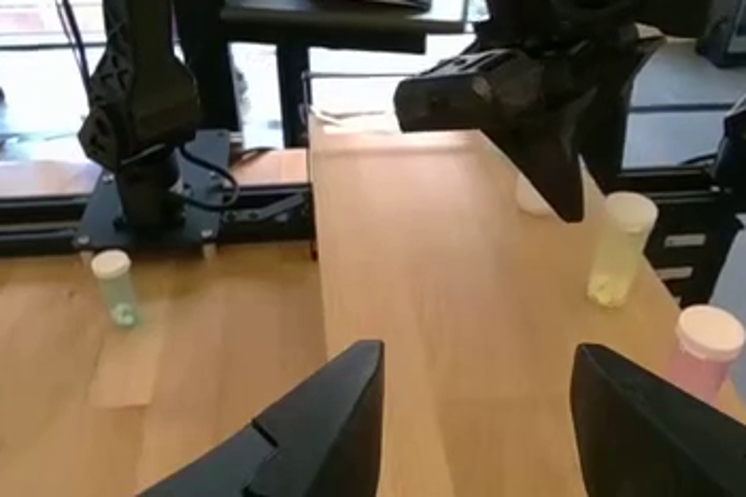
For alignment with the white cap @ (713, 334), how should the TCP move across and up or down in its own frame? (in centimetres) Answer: 10.9 cm right, then 6.9 cm down
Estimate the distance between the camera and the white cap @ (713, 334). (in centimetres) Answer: approximately 27.9 cm
